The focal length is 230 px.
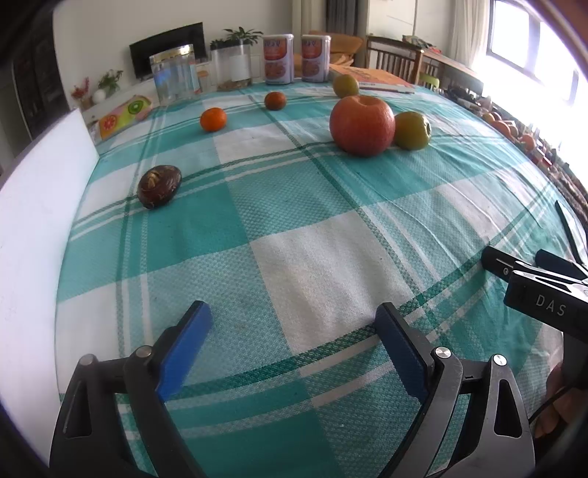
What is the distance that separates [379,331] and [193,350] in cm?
8.8

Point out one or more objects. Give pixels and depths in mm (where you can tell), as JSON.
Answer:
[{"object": "white box wall", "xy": [33, 235]}, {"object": "dark brown fruit", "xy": [159, 181], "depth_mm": 154}, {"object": "big red apple", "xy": [362, 125], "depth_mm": 170}, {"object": "teal checked tablecloth", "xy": [294, 228], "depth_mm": 146}, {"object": "green apple", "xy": [412, 126], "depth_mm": 193}]

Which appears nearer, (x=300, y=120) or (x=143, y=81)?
(x=300, y=120)

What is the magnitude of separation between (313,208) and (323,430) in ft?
0.448

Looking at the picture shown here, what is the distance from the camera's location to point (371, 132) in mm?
172

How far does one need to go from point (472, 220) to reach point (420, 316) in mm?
117

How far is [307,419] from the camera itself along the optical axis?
0.257 feet

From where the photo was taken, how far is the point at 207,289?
11.9cm

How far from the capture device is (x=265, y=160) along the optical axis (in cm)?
19.5

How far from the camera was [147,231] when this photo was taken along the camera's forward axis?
0.478 feet

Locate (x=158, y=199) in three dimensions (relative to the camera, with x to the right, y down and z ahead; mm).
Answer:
(-104, -35, 153)

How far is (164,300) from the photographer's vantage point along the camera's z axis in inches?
4.49

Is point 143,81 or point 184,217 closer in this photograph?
point 184,217

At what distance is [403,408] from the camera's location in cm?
7.7

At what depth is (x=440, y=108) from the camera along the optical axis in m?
0.368

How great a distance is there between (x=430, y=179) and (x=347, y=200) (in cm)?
10.4

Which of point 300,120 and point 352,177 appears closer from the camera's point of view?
point 352,177

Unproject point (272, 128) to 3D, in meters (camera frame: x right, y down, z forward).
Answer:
(-0.023, -0.134, 0.240)
